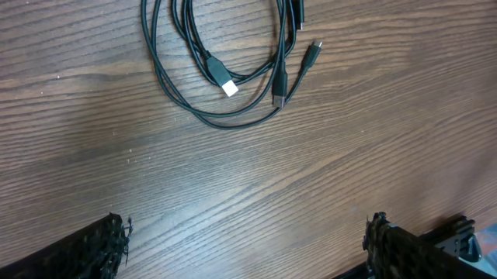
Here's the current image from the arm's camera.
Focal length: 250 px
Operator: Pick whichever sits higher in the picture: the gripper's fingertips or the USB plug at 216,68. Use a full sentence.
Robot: In the picture, the USB plug at 216,68 appears higher than the gripper's fingertips.
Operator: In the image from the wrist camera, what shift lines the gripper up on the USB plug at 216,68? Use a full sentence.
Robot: The in-plane displacement between the gripper axis and the USB plug at 216,68 amounts to 3.2 centimeters to the left and 2.7 centimeters up.
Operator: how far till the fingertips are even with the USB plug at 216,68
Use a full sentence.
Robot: The fingertips would draw even with the USB plug at 216,68 after a forward move of 17.7 centimeters.
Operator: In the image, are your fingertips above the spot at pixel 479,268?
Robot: Yes.
